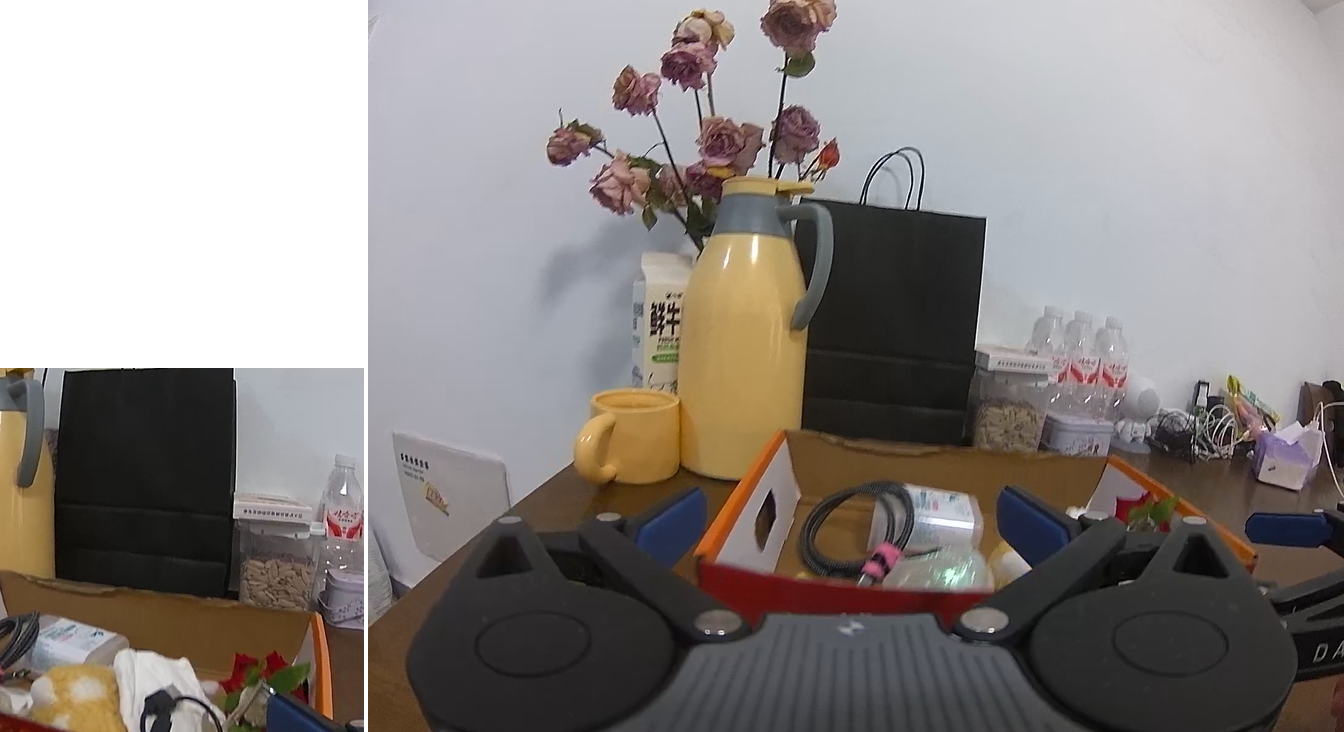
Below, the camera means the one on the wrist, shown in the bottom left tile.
Relative to the camera, the yellow plush at (80, 695) sits at a depth of 23.0 cm.
The camera depth at the white cloth at (160, 674) is 25.4 cm.
A string stretched from the yellow plush at (80, 695) to the white cloth at (160, 674) would measure 5.0 cm.
